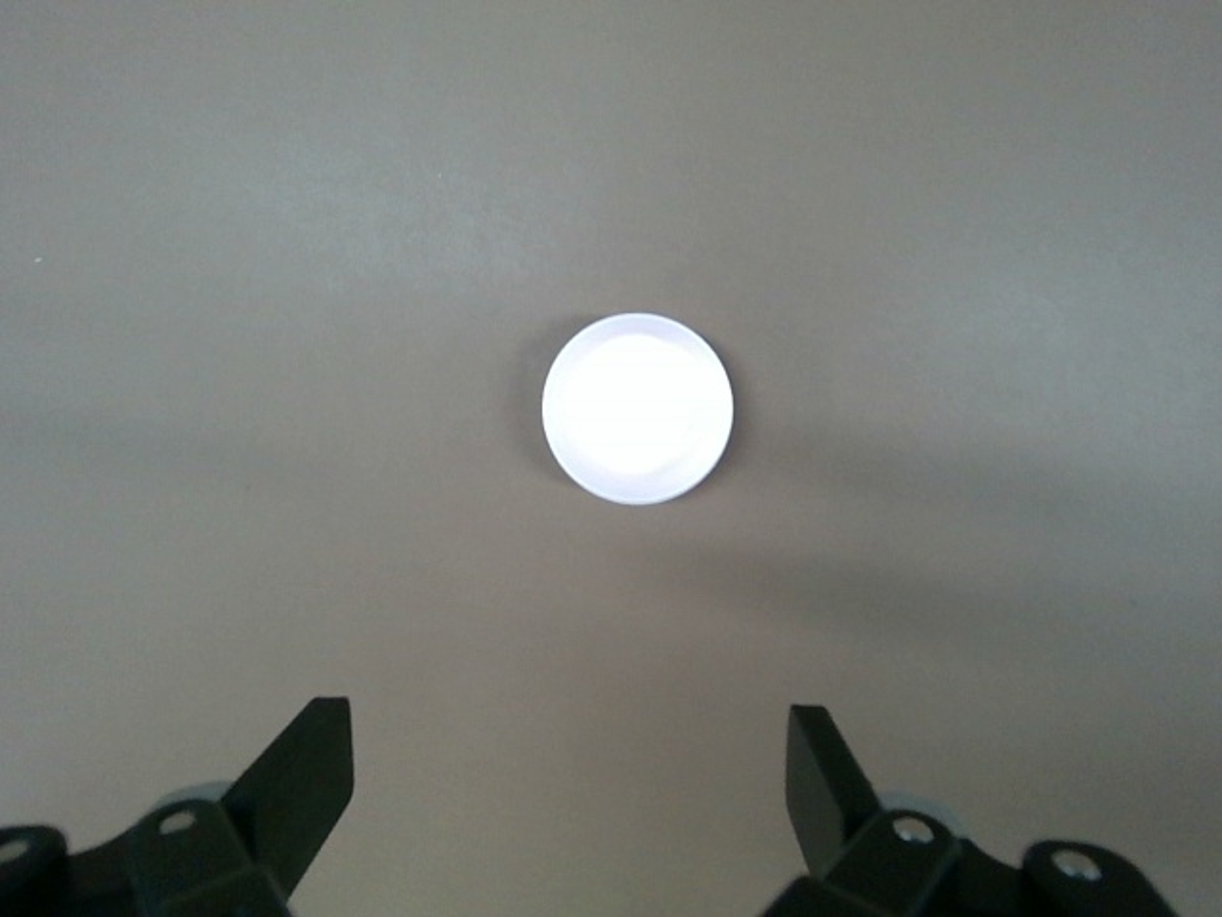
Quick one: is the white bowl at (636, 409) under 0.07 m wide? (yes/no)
No

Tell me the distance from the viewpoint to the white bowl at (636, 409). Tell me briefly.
Close to 0.505 m.

